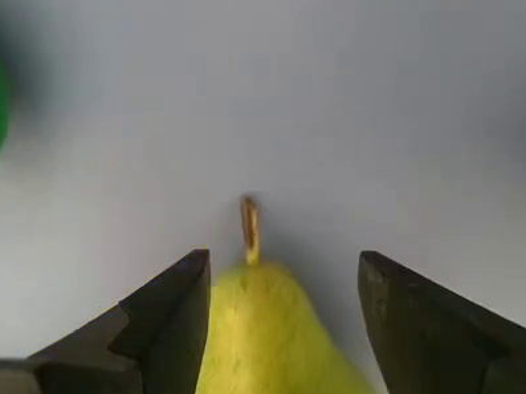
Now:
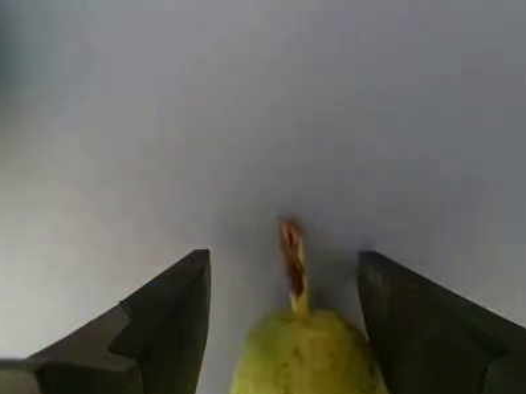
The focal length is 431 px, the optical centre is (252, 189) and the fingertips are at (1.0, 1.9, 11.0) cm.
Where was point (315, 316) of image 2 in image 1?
[265, 264]
